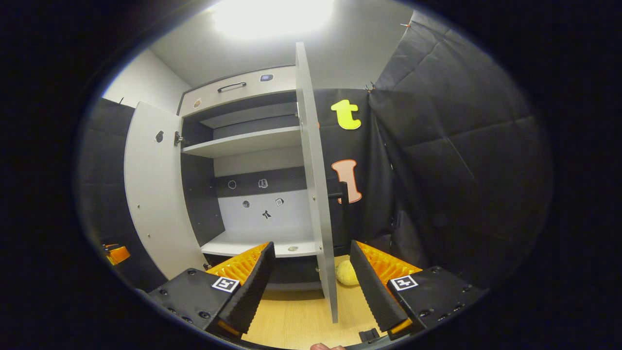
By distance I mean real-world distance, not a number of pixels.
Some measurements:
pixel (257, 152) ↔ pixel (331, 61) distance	118.4 centimeters
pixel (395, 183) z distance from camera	85.0 centimeters
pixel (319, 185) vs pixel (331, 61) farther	pixel (331, 61)
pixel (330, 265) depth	18.5 centimeters
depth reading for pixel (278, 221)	64.4 centimeters
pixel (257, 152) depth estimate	61.3 centimeters
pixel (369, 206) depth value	93.8 centimeters
